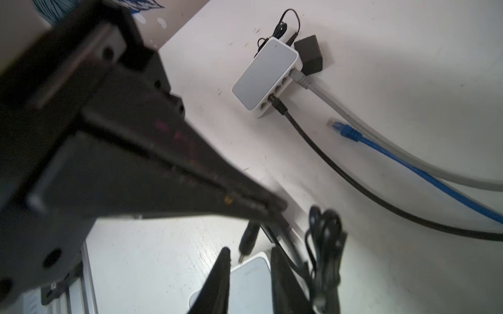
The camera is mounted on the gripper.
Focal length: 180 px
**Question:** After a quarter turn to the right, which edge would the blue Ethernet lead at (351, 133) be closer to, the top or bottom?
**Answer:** bottom

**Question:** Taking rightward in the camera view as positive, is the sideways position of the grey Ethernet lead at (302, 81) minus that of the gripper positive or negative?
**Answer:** positive

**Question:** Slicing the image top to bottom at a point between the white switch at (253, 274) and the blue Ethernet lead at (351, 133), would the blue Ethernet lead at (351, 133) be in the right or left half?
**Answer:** right

